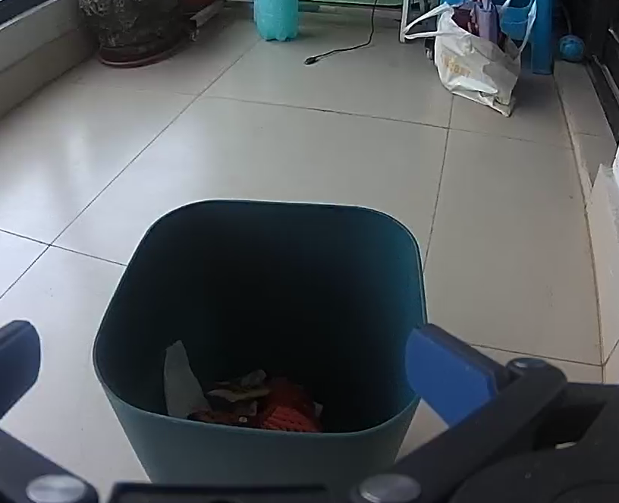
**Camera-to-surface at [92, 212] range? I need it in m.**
Roughly 0.911 meters

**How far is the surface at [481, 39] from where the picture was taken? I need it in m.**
Roughly 1.122 meters

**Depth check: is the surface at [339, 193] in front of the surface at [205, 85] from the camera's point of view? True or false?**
True

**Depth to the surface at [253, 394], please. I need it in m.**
Roughly 0.512 meters

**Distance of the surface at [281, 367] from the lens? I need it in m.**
Roughly 0.560 meters

